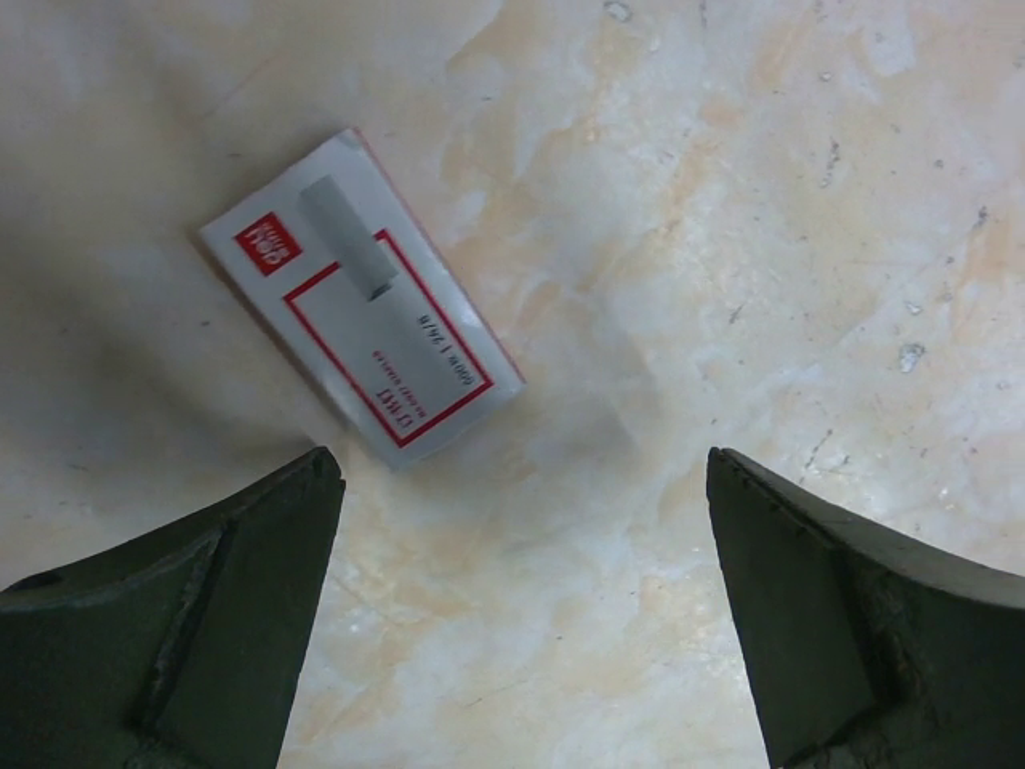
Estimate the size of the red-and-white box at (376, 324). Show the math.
Actual span ≈ 6.7 cm
Edge pixels: (277, 180), (453, 437)
Span in the image = √((453 - 277)² + (437 - 180)²) = 311 px
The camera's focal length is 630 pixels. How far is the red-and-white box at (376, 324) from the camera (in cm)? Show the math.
Distance from the camera = focal length · actual span / span in the image = 630 · 6.7 / 311 = 13.6 cm
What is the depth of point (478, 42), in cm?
13.8
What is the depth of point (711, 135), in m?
0.155
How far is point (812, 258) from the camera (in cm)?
17.0
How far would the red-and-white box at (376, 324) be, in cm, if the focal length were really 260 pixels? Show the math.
Distance from the camera = focal length · actual span / span in the image = 260 · 6.7 / 311 = 5.6 cm
